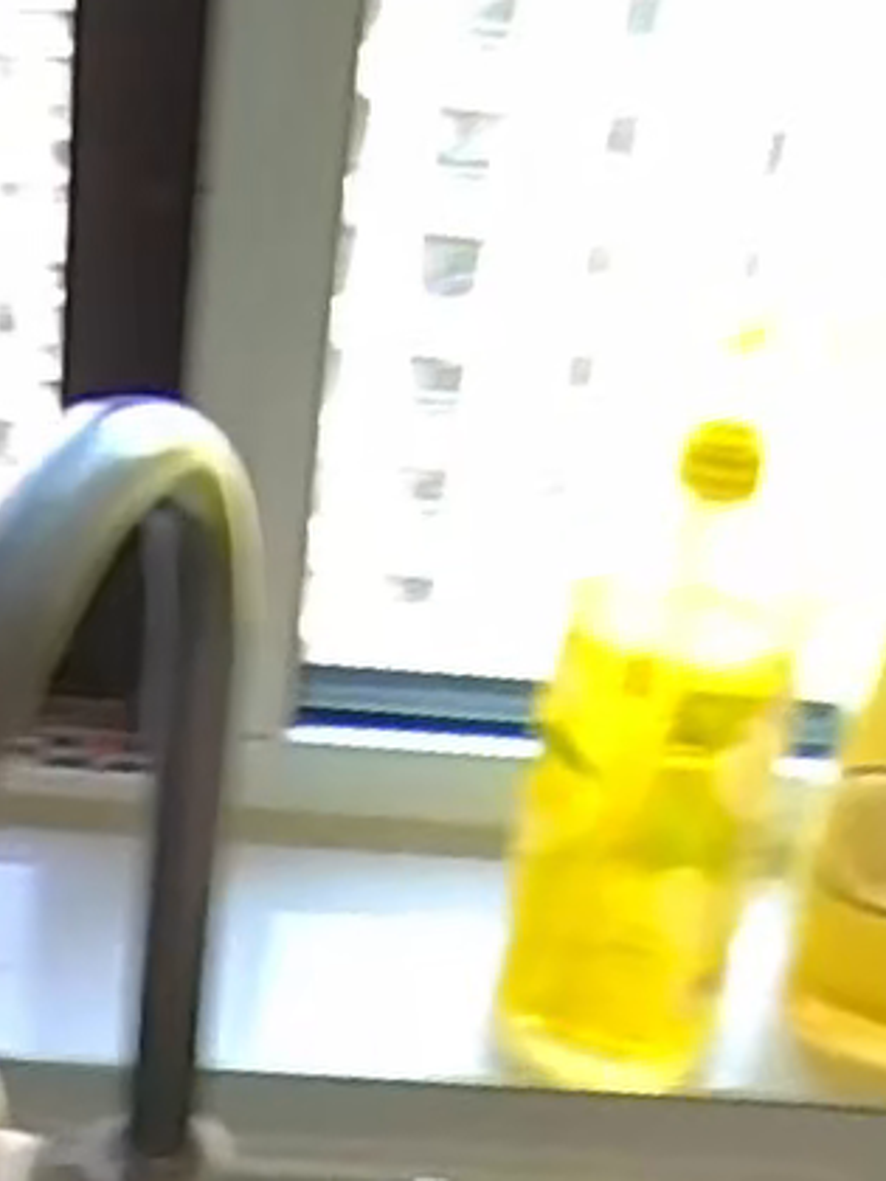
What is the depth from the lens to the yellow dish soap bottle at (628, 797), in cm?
68.2
